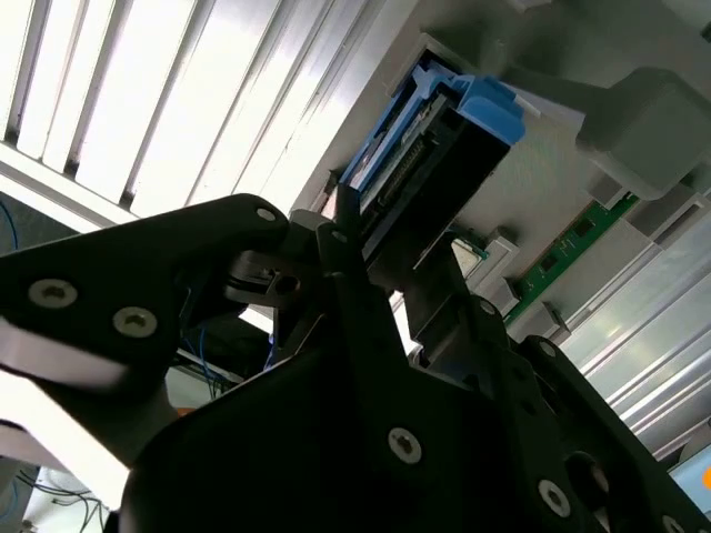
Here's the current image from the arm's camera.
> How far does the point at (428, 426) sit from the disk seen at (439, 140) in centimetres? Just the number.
7.1
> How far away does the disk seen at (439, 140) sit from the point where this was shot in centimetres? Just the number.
11.1
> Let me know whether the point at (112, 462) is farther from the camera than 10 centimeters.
no
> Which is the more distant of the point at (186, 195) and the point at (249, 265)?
point at (186, 195)
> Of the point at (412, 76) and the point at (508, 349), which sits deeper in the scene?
point at (412, 76)
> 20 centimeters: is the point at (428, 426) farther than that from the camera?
no
